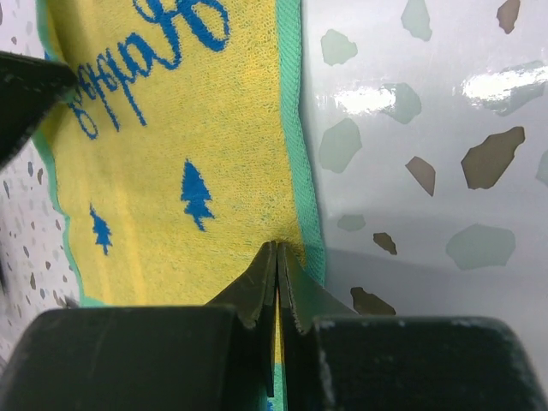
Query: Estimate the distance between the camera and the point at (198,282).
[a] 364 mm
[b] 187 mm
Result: b
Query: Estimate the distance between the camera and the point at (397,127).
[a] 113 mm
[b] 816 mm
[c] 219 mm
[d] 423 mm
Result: a
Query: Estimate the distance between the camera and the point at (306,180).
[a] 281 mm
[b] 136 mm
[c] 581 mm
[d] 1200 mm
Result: b
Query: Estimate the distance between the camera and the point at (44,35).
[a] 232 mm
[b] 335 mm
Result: a
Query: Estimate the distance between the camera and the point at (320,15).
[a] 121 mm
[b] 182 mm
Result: a
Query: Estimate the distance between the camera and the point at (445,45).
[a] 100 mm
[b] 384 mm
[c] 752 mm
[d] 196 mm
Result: a
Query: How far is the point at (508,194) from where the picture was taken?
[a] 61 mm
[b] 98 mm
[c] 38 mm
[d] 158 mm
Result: b
